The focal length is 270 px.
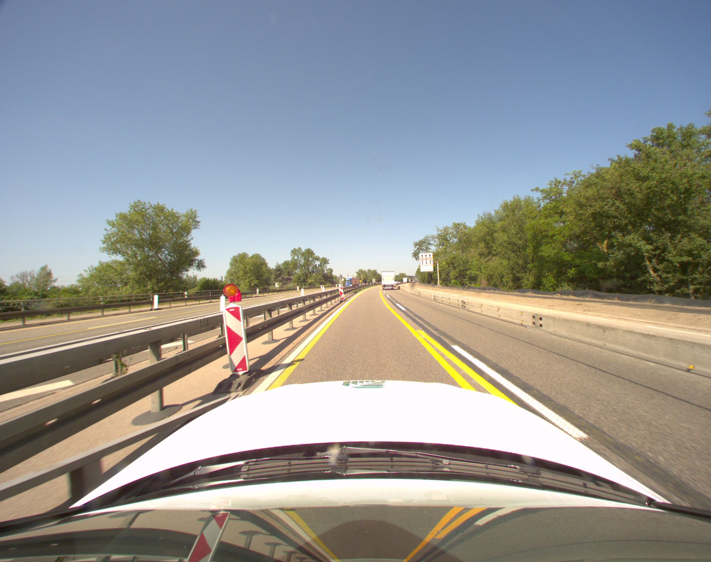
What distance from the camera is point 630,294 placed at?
15.0 meters

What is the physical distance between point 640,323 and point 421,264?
5258 centimetres

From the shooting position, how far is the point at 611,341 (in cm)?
561

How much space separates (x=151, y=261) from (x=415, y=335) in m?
38.5

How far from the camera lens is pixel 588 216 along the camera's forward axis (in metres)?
19.2

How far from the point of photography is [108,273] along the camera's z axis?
91.9 ft

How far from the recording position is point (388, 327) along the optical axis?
28.8ft

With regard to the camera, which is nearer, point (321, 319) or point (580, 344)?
point (580, 344)

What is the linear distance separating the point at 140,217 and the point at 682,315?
39.9 metres

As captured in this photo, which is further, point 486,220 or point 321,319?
point 486,220

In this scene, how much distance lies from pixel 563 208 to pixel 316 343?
73.4 ft

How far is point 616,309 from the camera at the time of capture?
36.3 feet

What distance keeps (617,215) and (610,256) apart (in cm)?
271

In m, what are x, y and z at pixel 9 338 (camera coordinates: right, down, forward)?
(-14.00, 2.33, 10.61)

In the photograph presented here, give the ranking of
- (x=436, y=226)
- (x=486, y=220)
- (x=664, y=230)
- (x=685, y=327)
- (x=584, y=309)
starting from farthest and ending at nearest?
1. (x=486, y=220)
2. (x=436, y=226)
3. (x=664, y=230)
4. (x=584, y=309)
5. (x=685, y=327)

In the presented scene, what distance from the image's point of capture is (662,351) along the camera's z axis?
465cm

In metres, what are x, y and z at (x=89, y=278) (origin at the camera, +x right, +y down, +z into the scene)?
(-29.14, -0.05, 28.54)

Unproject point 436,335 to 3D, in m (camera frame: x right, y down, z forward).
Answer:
(2.07, 1.51, 7.25)

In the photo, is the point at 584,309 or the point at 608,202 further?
the point at 608,202

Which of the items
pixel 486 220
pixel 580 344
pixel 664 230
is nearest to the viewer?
pixel 580 344

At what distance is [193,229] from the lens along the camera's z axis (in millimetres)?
33956

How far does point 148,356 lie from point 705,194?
2462 cm

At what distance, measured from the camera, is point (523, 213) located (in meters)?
24.7
